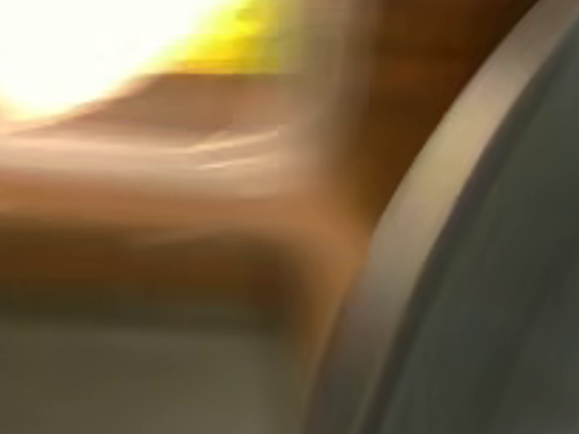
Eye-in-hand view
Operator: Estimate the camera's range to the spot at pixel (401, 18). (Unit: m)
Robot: Around 0.307 meters
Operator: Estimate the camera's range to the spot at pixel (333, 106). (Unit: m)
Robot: Around 0.306 meters
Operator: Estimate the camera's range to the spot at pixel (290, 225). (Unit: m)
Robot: Around 0.302 meters
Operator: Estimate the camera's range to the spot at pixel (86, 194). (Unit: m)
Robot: Around 0.312 meters
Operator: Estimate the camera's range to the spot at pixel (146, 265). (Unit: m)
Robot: Around 0.306 meters
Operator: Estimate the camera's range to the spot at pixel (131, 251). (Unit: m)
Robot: Around 0.308 meters
